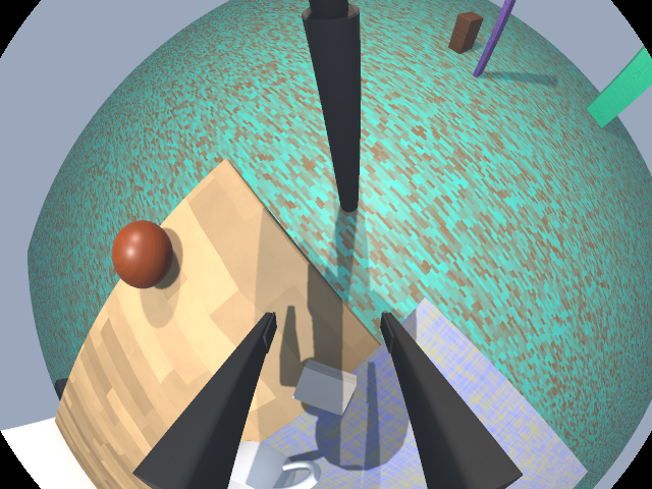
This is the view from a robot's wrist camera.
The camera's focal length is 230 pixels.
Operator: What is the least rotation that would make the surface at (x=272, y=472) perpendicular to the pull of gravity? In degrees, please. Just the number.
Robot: 89
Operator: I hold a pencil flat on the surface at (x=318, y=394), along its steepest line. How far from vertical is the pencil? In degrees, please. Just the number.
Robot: 90
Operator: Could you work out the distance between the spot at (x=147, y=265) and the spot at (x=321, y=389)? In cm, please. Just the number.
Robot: 17.2
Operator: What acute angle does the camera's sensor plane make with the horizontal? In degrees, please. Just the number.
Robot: 12
